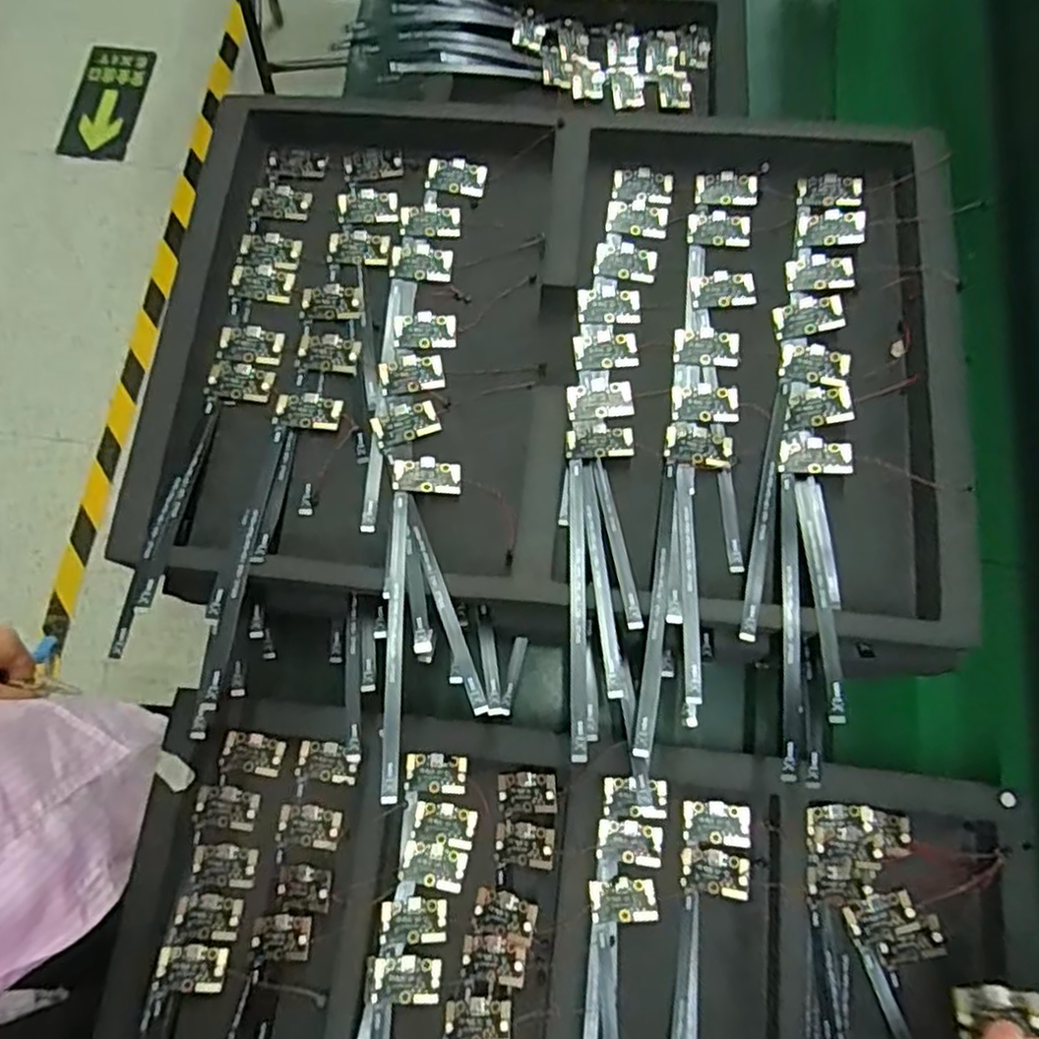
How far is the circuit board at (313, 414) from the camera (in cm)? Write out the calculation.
Endpoints: (275, 408), (342, 414)
True span ≈ 3.8 cm
Span in pixels = √((342 − 275)² + (414 − 408)²) = 67 px
Focal length ≈ 710 px
Distance from the camera = focal length × true span / span in pixels = 710 × 3.8 / 67 = 40.3 cm
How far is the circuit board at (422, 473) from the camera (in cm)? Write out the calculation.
Endpoints: (391, 473), (461, 477)
True span ≈ 3.9 cm
Span in pixels = √((461 − 391)² + (477 − 473)²) = 70 px
Distance from the camera = focal length × true span / span in pixels = 710 × 3.9 / 70 = 39.6 cm
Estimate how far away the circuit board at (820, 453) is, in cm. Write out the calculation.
Endpoints: (779, 452), (853, 456)
True span ≈ 3.9 cm
Span in pixels = √((853 − 779)² + (456 − 452)²) = 74 px
Distance from the camera = focal length × true span / span in pixels = 710 × 3.9 / 74 = 37.4 cm
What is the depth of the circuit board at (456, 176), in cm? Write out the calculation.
Endpoints: (427, 171), (486, 181)
True span ≈ 3.8 cm
Span in pixels = √((486 − 427)² + (181 − 171)²) = 60 px
Distance from the camera = focal length × true span / span in pixels = 710 × 3.8 / 60 = 45.0 cm
